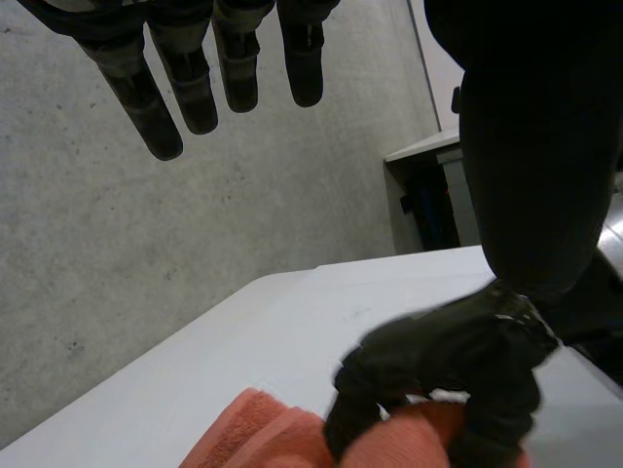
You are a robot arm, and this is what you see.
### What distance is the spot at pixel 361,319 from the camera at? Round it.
53 cm

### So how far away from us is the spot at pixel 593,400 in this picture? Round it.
28 cm

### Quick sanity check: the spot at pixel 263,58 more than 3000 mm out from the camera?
nope

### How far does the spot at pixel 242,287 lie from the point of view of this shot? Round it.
91 cm

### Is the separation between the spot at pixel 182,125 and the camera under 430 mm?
nope

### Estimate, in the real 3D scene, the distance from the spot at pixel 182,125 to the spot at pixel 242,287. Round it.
39 cm

